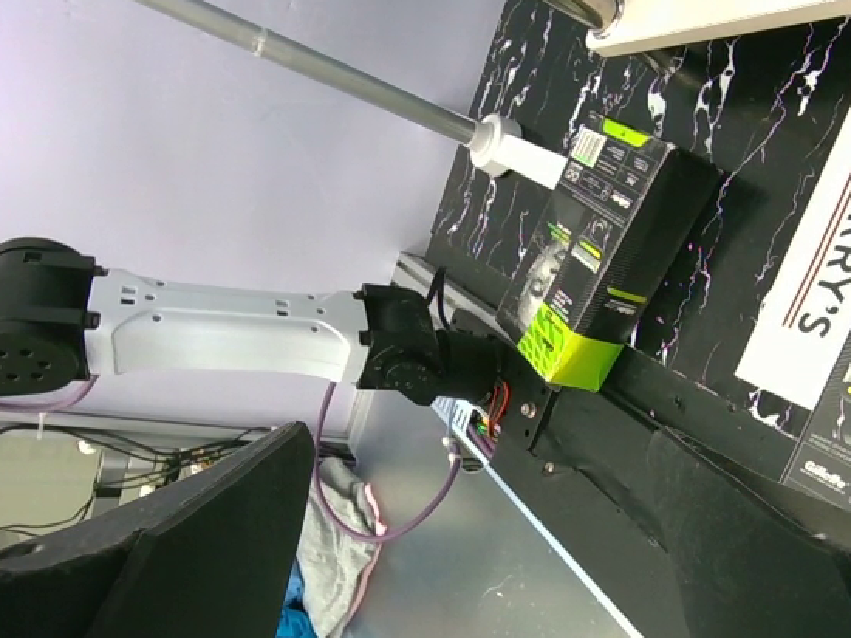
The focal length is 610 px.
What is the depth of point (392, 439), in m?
0.764
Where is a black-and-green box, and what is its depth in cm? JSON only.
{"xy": [624, 206], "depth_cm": 40.1}
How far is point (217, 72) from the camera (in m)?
0.648
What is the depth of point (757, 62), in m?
0.394
